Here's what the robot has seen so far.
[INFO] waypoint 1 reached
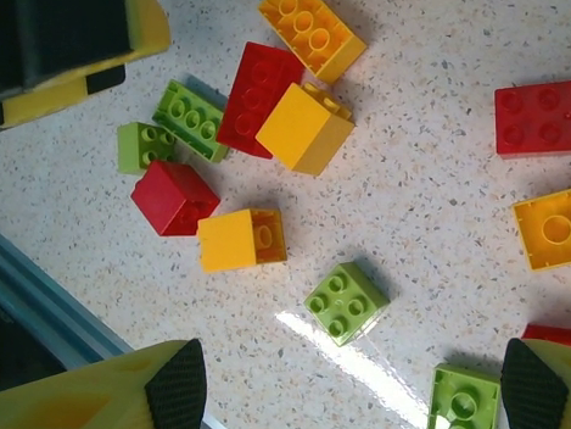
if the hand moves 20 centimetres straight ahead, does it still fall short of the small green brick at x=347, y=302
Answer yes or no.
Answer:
no
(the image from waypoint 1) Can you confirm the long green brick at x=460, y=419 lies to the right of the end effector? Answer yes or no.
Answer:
yes
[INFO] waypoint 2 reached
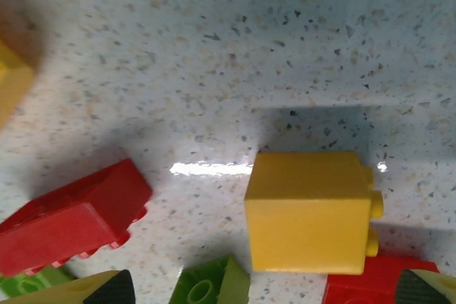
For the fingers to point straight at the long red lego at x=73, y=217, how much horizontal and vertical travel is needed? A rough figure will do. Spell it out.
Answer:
seven centimetres left, then one centimetre up
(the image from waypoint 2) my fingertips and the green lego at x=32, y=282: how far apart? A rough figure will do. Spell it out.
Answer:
fourteen centimetres
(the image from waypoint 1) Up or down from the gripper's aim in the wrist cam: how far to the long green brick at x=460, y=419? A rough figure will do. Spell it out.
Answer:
thirteen centimetres down
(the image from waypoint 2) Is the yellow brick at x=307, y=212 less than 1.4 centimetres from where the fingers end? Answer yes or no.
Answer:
no
